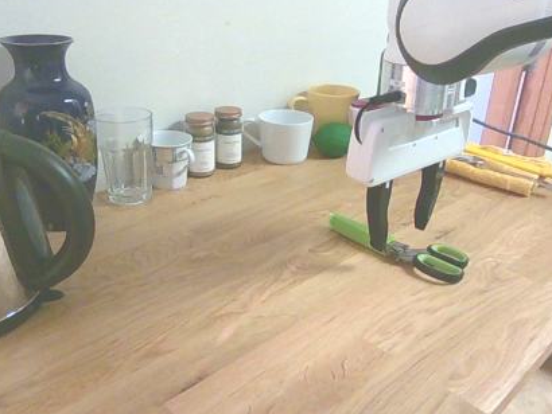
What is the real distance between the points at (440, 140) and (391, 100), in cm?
10.9
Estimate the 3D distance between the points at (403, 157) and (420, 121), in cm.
4.5
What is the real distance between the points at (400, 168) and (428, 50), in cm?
18.6
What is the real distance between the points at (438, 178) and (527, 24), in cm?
30.7
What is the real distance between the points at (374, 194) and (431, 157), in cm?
8.8
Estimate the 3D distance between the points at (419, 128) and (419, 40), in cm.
17.7
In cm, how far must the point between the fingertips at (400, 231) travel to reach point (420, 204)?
4.8
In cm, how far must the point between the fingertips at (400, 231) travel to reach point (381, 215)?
7.1
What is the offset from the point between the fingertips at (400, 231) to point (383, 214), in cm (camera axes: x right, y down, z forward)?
-3.4, -2.5, -6.0
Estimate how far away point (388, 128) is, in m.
0.556
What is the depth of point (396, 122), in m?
0.563
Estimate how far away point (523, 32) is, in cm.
39.1
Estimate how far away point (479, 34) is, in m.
0.407
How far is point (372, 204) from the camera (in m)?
0.624
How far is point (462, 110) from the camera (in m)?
0.644
